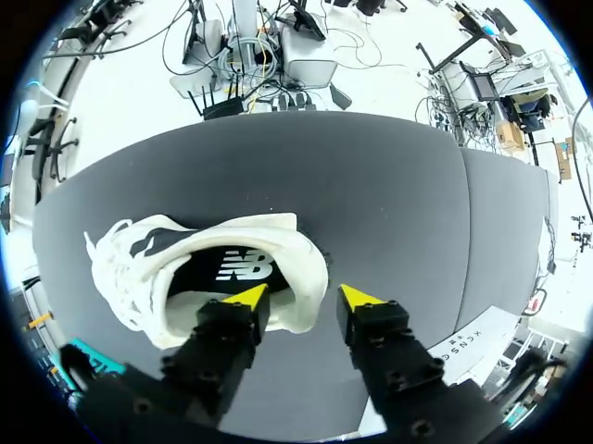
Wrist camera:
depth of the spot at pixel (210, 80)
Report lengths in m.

0.673 meters

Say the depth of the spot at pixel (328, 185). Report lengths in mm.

212 millimeters

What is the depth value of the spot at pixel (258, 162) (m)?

0.202 meters

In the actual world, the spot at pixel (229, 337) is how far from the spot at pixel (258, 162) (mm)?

175 millimeters

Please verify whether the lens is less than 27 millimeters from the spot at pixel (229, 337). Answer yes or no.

No

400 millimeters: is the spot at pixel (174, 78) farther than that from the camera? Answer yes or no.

Yes

